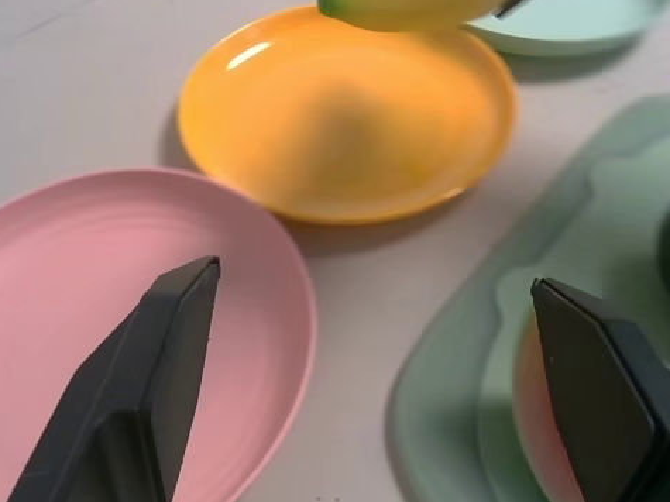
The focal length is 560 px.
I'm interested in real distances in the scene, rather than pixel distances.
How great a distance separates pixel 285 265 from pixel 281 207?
3.6 centimetres

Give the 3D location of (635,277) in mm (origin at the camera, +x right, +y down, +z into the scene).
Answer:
(144, 12, 266)

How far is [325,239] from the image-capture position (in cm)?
30.1

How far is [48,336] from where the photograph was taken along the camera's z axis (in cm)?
27.5

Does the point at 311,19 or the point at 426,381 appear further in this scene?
the point at 311,19

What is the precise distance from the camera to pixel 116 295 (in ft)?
0.94

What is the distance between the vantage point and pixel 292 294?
26.8cm

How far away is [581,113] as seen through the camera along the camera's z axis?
0.33 metres

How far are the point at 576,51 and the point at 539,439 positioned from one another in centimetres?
26.5

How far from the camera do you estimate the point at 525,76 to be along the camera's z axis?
14.05 inches

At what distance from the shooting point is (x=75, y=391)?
8.1 centimetres

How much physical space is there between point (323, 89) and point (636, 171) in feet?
0.62

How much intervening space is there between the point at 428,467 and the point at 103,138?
28.9 cm

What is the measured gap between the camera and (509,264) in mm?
278

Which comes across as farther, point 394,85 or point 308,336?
point 394,85

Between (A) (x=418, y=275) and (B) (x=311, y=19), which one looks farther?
(B) (x=311, y=19)

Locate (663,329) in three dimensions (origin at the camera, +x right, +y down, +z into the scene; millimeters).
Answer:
(148, 35, 249)

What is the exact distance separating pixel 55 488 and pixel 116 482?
16mm

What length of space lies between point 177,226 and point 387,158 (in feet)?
0.41

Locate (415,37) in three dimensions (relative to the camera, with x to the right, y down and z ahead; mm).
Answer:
(55, -145, 379)

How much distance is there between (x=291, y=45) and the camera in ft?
1.26
